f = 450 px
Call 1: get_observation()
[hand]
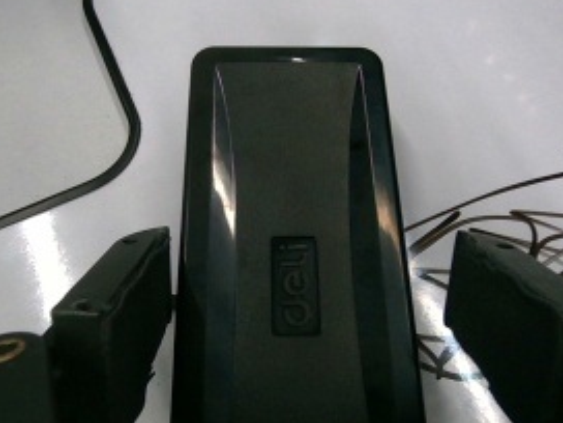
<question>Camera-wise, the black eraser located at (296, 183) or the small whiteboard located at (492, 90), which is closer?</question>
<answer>black eraser</answer>
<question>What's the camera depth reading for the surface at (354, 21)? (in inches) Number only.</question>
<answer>6.3</answer>
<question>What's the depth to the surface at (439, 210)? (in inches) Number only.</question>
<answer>5.3</answer>
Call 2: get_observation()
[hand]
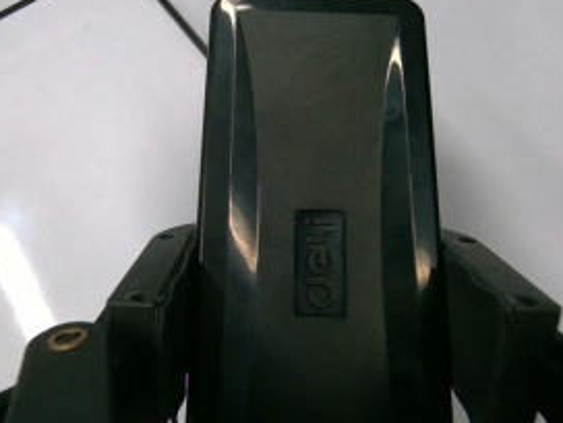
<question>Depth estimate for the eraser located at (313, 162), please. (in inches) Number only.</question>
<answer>3.2</answer>
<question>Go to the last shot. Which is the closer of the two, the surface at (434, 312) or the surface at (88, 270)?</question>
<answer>surface at (434, 312)</answer>
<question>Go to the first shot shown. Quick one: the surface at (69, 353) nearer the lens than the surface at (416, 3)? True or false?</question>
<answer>True.</answer>
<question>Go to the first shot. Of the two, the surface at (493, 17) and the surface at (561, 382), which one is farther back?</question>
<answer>surface at (493, 17)</answer>
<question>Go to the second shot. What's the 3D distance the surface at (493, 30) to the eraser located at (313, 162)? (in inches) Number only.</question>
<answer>5.6</answer>
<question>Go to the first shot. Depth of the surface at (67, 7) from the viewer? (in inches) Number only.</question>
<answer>6.3</answer>
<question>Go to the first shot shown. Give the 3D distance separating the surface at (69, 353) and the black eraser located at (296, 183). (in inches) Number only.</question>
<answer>2.3</answer>
